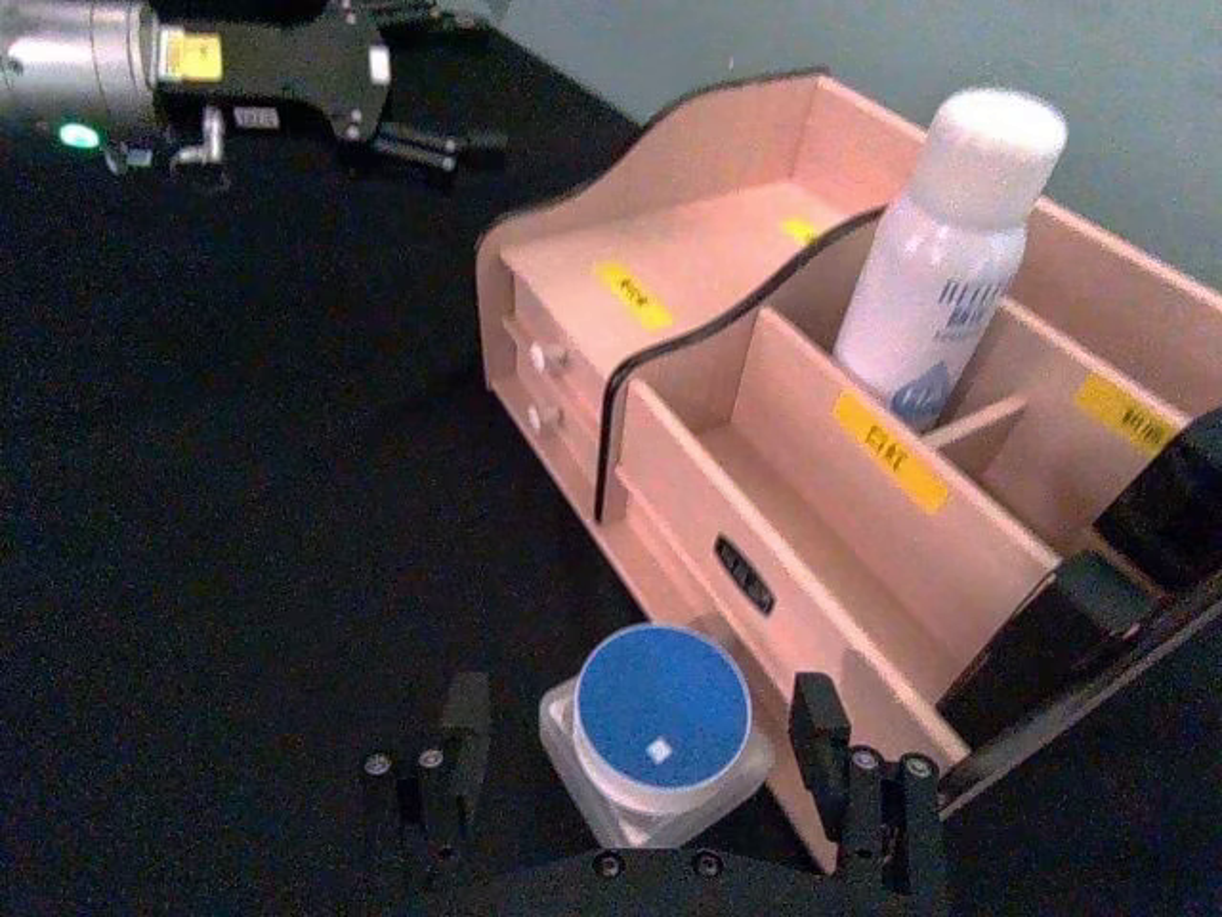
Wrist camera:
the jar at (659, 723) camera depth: 0.220 m
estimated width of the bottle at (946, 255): 0.042 m
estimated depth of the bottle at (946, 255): 0.218 m
